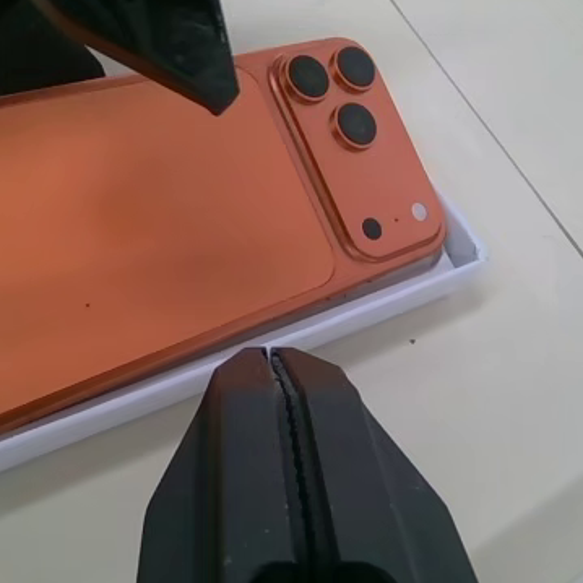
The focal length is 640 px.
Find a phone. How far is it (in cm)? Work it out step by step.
Location: (70, 241)
Edge pixels: (96, 80), (201, 353)
Apparent span = sqrt((201 - 96)^2 + (353 - 80)^2) = 292 px
Actual span ≈ 7.8 cm
Distance from the camera = focal length * actual span / apparent span = 640 * 7.8 / 292 = 17.1 cm
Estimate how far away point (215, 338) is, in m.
0.17
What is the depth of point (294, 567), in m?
0.06
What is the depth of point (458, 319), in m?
0.22
